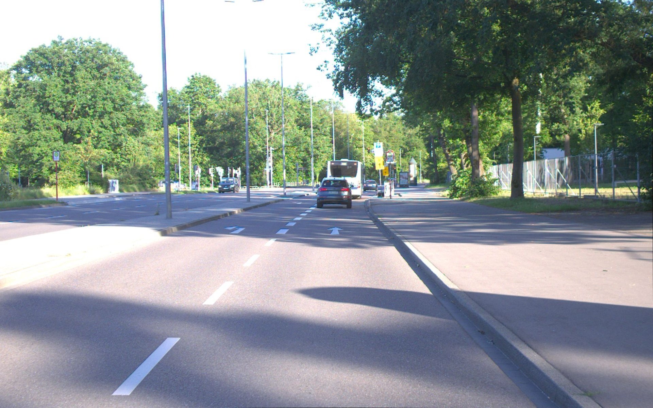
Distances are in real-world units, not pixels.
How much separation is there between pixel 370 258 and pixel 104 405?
564 inches

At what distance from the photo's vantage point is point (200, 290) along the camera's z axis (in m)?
15.8

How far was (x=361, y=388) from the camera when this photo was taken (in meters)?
8.60

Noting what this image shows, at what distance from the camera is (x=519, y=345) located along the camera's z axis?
10111mm

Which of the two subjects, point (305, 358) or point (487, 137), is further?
point (487, 137)

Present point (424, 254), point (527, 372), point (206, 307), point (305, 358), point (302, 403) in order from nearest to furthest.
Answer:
point (302, 403) → point (527, 372) → point (305, 358) → point (206, 307) → point (424, 254)

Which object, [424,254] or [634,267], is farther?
[424,254]

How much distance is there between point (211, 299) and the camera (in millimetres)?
14743

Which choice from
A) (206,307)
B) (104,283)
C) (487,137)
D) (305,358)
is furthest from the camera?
(487,137)

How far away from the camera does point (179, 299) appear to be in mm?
14869

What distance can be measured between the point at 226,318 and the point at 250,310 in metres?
0.83

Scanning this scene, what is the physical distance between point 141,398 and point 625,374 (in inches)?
137

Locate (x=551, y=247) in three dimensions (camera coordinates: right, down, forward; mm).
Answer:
(4258, 883, 21864)

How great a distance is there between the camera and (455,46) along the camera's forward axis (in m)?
45.0

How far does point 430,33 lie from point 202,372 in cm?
3159

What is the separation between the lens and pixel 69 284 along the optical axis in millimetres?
16501

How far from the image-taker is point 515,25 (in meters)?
40.8

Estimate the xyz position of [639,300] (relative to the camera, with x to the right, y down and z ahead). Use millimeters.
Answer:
(3516, 1110, 12996)

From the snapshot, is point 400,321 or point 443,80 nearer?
point 400,321

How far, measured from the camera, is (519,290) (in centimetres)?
1454

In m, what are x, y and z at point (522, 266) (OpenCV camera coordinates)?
(3.06, 1.02, 18.02)

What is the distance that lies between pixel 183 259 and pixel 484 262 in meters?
5.73

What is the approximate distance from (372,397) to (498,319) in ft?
12.6
